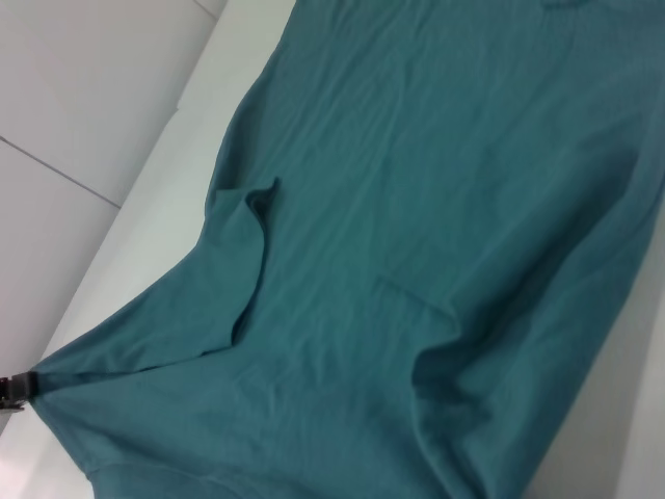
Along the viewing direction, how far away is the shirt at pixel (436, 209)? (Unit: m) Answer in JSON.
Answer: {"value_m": 0.359}
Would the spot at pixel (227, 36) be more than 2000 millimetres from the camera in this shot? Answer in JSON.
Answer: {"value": false}
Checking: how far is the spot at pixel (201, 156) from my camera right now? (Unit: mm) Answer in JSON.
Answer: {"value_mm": 775}
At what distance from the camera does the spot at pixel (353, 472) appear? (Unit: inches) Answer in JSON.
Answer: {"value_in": 12.0}
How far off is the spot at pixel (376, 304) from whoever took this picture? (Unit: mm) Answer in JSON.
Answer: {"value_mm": 358}
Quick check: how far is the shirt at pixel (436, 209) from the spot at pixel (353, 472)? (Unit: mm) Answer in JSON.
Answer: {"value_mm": 150}
